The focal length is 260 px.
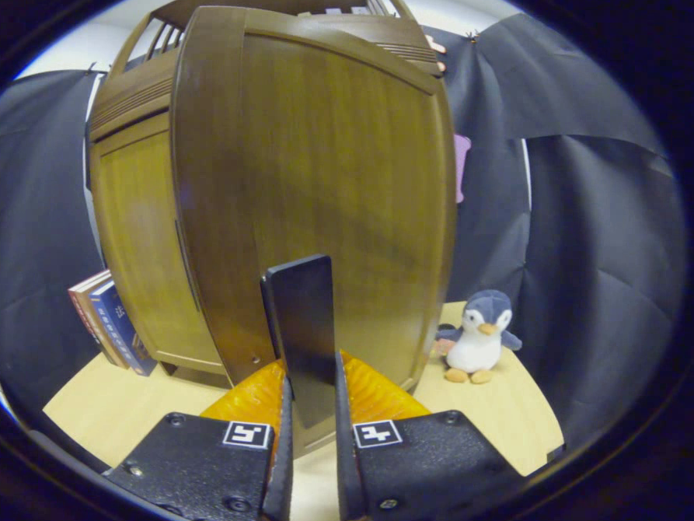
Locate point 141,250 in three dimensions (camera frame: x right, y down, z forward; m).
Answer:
(-0.323, -0.017, 0.293)

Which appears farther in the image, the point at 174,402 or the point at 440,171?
the point at 174,402

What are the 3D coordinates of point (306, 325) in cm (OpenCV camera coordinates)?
(-1.9, 3.5, 11.3)

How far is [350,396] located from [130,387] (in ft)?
2.16

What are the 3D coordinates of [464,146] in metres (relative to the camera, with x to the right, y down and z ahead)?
(0.447, -0.465, 0.748)

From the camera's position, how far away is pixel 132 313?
1.112 ft

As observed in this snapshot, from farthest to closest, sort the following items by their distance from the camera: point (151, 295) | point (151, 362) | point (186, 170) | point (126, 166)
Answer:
1. point (151, 362)
2. point (151, 295)
3. point (126, 166)
4. point (186, 170)

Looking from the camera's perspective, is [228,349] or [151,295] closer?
[228,349]

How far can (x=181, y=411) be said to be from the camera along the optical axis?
0.34 m

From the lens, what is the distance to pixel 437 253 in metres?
0.29

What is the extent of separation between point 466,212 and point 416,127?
73.7 centimetres

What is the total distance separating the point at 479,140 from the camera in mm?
748

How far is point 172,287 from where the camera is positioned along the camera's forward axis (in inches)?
12.64

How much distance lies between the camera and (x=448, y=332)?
0.49 metres

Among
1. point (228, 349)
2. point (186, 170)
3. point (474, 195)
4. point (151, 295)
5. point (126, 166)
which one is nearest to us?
point (186, 170)

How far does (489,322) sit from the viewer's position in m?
0.40

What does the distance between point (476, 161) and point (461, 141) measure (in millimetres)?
104

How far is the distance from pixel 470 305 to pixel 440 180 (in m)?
0.30

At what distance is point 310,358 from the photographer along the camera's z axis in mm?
117

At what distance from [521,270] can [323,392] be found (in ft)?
3.51

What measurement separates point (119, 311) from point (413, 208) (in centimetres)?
60.9

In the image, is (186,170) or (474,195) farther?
(474,195)

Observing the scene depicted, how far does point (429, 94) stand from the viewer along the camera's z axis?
0.696 ft
